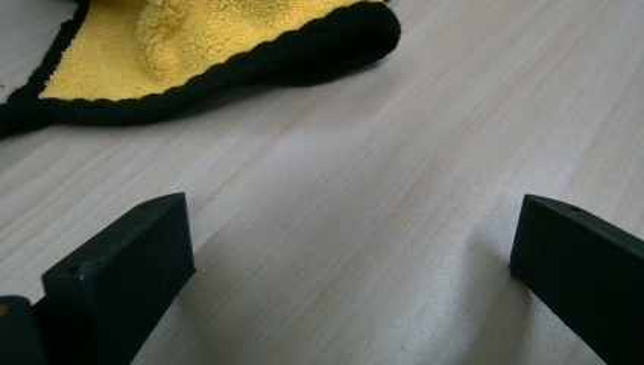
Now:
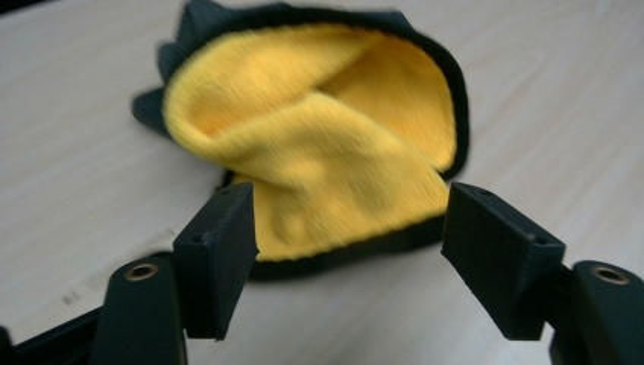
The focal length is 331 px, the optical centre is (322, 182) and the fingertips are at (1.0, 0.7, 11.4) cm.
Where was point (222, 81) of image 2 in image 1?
out of view
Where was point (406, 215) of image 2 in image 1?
[307, 14]
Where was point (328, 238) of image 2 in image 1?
[208, 60]
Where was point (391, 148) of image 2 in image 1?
out of view
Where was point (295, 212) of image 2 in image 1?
[163, 35]
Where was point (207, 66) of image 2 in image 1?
out of view
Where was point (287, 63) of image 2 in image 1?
out of view
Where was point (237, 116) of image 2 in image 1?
out of view
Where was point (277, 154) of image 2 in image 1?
out of view
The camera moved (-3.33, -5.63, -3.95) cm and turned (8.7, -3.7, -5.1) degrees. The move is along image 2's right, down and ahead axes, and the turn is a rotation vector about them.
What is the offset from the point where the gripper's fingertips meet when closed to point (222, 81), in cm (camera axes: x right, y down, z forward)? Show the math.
Match in image 1: out of view, so can't triangulate
Depth ~ 15.8 cm
Right of the camera = (x - centre x) * depth / focal length = (222 - 322) * 15.8 / 331 = -4.8 cm
Down from the camera = (y - centre y) * depth / focal length = (81 - 182) * 15.8 / 331 = -4.8 cm
From the fingertips = (right, down, depth) - fingertips = (-4.8, -4.8, 15.8) - (1.0, 0.7, 11.4) = (-5.8, -5.5, 4.4) cm
Is that point where the fingertips would close? no
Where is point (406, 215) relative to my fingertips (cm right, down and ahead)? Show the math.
Match in image 1: (307, 14)
Lens distortion: small
Without the rotation = (307, 14) rotated by (-8.7, 3.7, 5.1) degrees = (341, 73)
Parallax in y = 73 - 215 = -142 px
Pixels from centre = 73 - 182 = -109 px
Depth = (focal length * move down - pixels from centre * move ahead) / parallax = (331 * (-5.63) - (-109) * (-3.95)) / (-142) = (-1863.53 - 430.55) / (-142) = -2294.08 / (-142) = 16.2 cm
Right of the camera = (x - centre x) * depth / focal length = (406 - 322) * 16.2 / 331 = 4.1 cm
Down from the camera = (y - centre y) * depth / focal length = (215 - 182) * 16.2 / 331 = 1.6 cm
From the fingertips = (right, down, depth) - fingertips = (4.1, 1.6, 16.2) - (1.0, 0.7, 11.4) = (3.1, 0.9, 4.8) cm
Is that point where the fingertips would close? no
